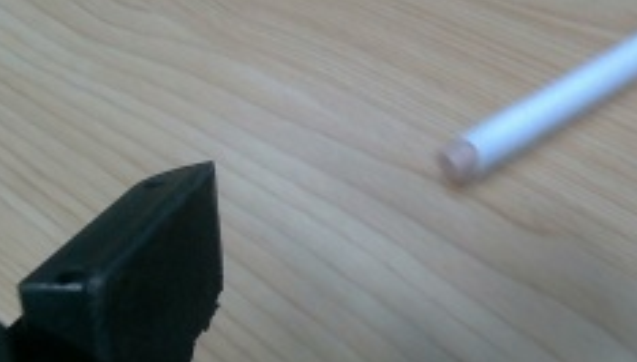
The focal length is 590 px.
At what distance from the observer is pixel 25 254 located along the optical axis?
170 mm

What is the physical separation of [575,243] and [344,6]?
0.115 meters

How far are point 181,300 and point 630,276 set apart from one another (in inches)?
4.61

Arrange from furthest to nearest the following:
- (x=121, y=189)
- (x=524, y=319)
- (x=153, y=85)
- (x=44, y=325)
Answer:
(x=153, y=85)
(x=121, y=189)
(x=524, y=319)
(x=44, y=325)

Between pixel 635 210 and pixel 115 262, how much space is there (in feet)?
0.460

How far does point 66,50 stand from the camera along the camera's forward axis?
0.212m

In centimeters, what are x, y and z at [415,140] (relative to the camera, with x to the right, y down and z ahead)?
(3.0, -1.2, 17.6)

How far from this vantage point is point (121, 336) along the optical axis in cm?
7.0

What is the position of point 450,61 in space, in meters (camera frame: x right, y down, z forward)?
(0.044, -0.040, 0.192)

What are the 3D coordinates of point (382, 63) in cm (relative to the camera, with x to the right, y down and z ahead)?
(2.2, -3.9, 19.4)

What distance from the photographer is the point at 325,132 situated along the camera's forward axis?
18.2 cm

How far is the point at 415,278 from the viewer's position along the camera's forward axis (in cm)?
15.3

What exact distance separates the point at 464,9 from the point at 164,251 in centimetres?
16.0

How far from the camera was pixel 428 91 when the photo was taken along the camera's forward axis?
186 millimetres

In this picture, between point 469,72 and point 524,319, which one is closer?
point 524,319

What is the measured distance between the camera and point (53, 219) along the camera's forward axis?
0.175 metres

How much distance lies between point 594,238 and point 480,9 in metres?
0.094

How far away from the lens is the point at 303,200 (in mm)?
169

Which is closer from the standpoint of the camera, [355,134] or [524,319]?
[524,319]

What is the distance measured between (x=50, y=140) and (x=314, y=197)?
8.5 centimetres

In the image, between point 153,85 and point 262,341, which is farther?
point 153,85

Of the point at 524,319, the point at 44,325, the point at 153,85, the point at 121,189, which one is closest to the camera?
the point at 44,325

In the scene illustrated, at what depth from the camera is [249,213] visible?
0.555ft
